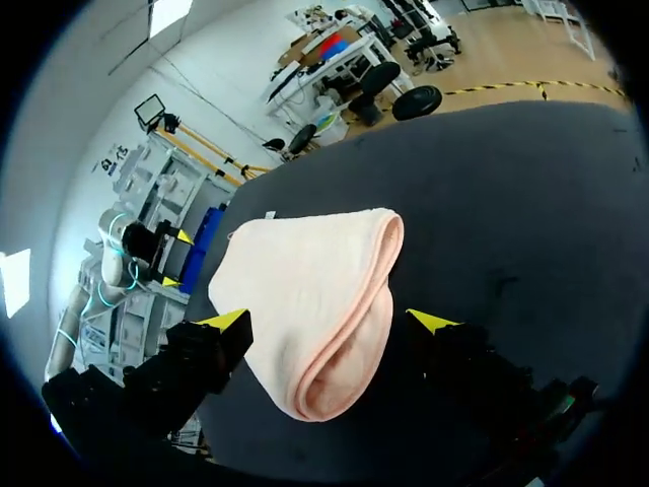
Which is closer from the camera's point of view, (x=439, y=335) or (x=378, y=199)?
(x=439, y=335)

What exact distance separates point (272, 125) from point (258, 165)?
55.2cm

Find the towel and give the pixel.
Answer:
[303, 295]

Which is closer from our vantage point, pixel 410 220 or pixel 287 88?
pixel 410 220

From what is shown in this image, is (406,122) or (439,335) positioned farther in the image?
(406,122)

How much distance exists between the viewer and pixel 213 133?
5.935ft

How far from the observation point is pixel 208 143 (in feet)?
5.59

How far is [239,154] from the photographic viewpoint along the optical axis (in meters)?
2.04

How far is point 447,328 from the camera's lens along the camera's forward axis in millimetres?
69

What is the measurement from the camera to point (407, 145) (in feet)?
0.73

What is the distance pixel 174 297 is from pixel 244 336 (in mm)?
2211

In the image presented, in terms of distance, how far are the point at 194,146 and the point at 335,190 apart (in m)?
2.10

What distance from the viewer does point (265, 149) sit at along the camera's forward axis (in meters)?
2.23

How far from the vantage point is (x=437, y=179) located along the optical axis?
173mm

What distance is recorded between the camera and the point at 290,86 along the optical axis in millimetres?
1615

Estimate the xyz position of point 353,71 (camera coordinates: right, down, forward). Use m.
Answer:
(0.313, -2.230, 2.146)

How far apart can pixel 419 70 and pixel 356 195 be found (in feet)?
8.20

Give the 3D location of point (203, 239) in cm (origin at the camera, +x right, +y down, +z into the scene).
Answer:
(-108.6, -1.1, 161.2)
